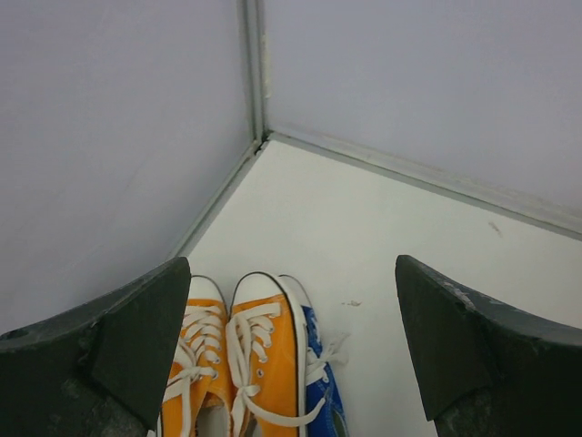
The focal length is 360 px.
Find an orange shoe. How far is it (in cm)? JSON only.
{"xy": [265, 328], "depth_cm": 38.2}
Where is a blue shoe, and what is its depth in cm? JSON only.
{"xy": [328, 423], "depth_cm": 35.2}
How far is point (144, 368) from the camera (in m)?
0.103
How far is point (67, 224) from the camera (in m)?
0.395
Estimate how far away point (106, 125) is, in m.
0.397
